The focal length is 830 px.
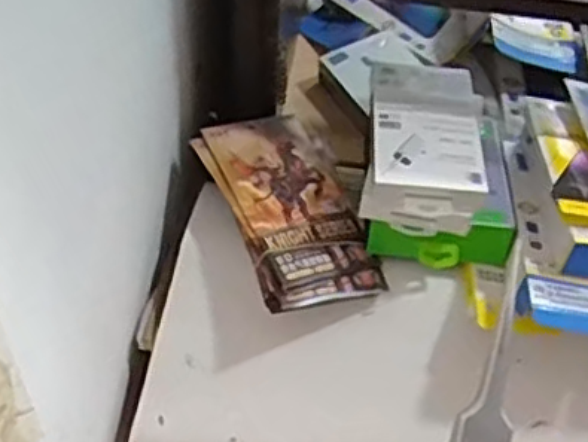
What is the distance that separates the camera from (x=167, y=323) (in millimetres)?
836

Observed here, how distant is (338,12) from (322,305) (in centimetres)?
47.2

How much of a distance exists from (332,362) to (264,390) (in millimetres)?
74

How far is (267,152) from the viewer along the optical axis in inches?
34.06

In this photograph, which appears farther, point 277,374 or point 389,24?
point 389,24

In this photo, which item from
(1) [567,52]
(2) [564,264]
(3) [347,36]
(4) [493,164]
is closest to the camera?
(2) [564,264]

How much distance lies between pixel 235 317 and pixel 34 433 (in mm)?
276

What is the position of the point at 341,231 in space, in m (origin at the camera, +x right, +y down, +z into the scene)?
(0.048, 0.010, 0.829)

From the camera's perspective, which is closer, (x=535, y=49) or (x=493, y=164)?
(x=493, y=164)

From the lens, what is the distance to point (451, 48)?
1.05m

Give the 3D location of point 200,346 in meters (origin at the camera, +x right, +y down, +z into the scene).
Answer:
(-0.094, 0.125, 0.832)

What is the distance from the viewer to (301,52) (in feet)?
3.64

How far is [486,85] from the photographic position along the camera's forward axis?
1.04 meters

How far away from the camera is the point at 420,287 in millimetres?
822

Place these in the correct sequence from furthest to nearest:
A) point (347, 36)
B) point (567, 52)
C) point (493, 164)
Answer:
point (347, 36) → point (567, 52) → point (493, 164)

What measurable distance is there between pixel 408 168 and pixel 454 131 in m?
0.08

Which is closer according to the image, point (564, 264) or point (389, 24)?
point (564, 264)

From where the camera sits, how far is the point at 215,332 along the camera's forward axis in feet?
2.74

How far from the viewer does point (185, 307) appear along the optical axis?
0.84 metres

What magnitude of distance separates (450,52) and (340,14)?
160mm

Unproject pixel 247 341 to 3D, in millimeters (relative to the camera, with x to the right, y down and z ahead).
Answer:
(-46, 121, 833)

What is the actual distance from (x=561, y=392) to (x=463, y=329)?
0.388 ft

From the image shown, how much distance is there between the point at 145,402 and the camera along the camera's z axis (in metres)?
0.82
